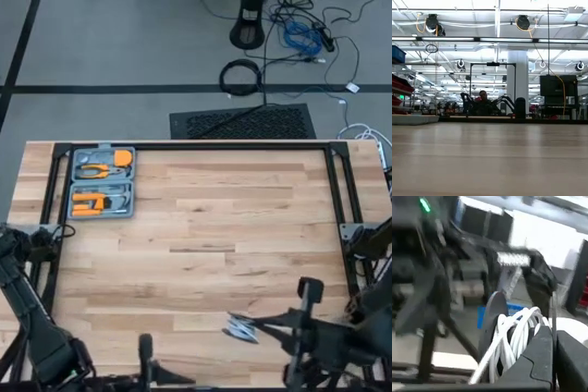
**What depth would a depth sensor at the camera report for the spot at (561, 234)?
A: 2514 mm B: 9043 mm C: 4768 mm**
C

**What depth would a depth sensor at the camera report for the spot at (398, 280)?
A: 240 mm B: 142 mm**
A

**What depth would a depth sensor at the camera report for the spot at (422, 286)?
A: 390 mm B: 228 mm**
B

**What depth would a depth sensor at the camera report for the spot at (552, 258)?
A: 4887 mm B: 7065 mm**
A

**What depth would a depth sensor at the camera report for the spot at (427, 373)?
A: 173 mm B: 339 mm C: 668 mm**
C

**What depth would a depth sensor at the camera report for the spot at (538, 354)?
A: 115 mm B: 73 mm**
B

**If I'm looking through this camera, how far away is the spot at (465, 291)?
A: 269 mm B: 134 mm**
A

